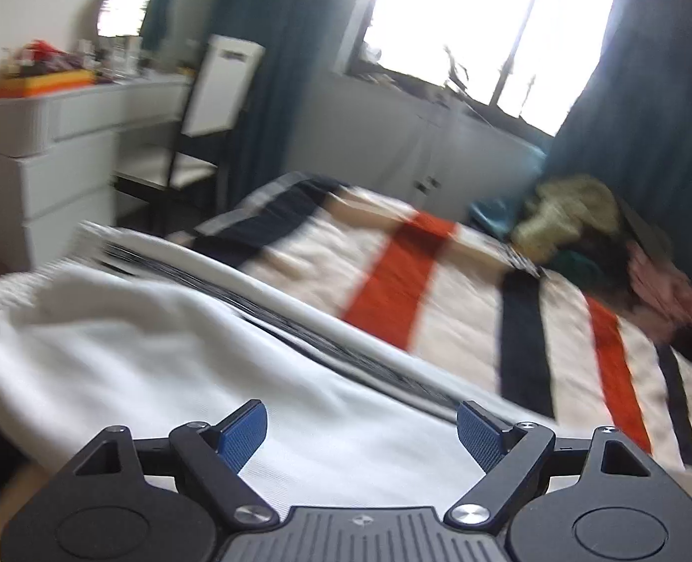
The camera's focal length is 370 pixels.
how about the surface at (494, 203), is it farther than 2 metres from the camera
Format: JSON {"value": false}
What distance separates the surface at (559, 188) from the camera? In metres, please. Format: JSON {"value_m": 1.4}
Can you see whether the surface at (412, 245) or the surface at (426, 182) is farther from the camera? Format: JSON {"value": "surface at (426, 182)"}
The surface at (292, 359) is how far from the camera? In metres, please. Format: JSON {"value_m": 0.3}
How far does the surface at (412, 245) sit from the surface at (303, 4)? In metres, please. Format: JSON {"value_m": 1.6}
